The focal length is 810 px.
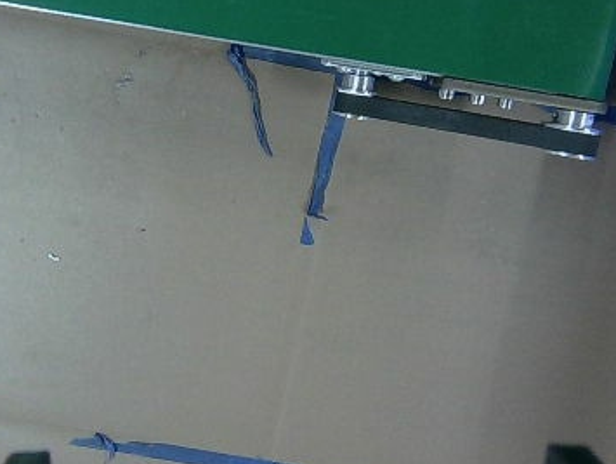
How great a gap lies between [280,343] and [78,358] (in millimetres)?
117

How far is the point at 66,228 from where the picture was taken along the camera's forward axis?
44.5 cm

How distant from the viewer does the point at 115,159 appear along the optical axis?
0.439 m

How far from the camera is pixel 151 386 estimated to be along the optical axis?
471mm

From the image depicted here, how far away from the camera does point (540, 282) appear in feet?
1.573

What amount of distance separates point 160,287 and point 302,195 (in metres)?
0.097

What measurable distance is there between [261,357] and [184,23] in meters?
0.204

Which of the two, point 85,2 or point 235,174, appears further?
point 235,174

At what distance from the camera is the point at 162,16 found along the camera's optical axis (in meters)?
0.357

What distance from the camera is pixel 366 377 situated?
0.482 meters

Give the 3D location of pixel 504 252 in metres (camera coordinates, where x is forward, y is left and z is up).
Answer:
(0.473, -0.111, -0.011)

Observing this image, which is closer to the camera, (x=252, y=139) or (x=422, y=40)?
(x=422, y=40)

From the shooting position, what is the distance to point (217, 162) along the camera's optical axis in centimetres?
44.5

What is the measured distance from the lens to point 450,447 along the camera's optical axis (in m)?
0.497

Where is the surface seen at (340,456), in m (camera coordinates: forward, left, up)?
(0.491, -0.019, -0.132)

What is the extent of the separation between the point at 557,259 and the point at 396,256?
92 mm

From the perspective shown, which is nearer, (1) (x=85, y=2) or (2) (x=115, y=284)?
(1) (x=85, y=2)

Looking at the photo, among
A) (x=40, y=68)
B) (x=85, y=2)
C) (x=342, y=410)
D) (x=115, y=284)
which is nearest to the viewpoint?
(x=85, y=2)

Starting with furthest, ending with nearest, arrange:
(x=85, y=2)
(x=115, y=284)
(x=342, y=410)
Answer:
(x=342, y=410) → (x=115, y=284) → (x=85, y=2)

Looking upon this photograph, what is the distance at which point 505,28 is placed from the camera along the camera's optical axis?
1.226 feet

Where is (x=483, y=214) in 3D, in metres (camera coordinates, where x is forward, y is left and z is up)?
(0.467, -0.098, 0.010)

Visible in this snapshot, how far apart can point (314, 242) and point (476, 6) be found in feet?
0.522

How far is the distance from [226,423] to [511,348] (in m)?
0.171
